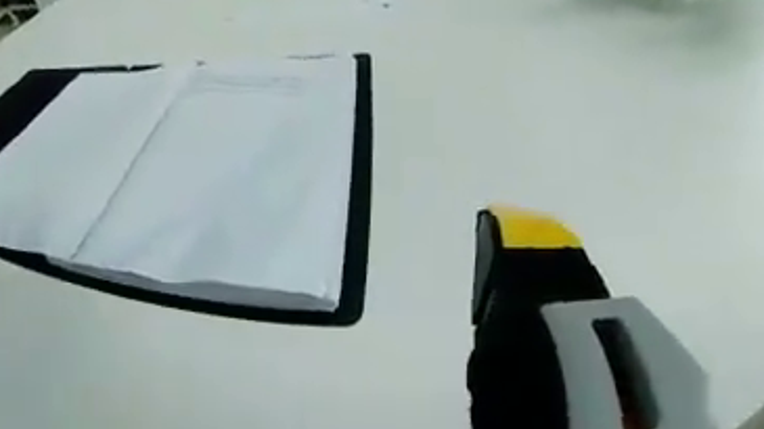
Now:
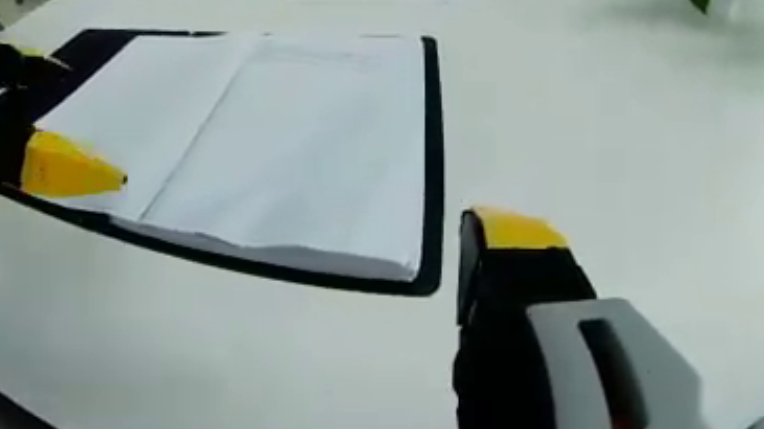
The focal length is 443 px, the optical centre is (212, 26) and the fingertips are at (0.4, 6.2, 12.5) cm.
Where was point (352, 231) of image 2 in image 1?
[270, 263]
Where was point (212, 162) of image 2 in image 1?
[140, 198]
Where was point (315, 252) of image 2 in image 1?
[231, 286]
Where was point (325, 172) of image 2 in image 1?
[247, 204]
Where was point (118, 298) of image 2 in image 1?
[55, 331]
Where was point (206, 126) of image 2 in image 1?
[136, 163]
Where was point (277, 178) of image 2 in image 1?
[201, 212]
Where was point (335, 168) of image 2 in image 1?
[258, 199]
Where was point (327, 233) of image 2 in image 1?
[245, 266]
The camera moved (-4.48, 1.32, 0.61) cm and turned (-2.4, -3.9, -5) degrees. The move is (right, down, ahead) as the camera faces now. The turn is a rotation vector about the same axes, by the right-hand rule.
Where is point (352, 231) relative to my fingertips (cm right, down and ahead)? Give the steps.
Same point in image 1: (270, 263)
Lens distortion: too large to triangulate
Depth by eye ≈ 24.0 cm
Right of the camera ≈ 8.5 cm
Down from the camera ≈ 12.5 cm
Offset = (right, down, depth) − fingertips = (8.5, 12.5, 24.0) − (0.4, 6.2, 12.5) = (8.1, 6.3, 11.5) cm
Between the fingers? no
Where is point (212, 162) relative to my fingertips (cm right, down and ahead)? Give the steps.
Same point in image 1: (140, 198)
Lens distortion: too large to triangulate
Depth by eye ≈ 32.9 cm
Right of the camera ≈ 0.0 cm
Down from the camera ≈ 10.4 cm
Offset = (right, down, depth) − fingertips = (0.0, 10.4, 32.9) − (0.4, 6.2, 12.5) = (-0.4, 4.2, 20.4) cm
Between the fingers? no
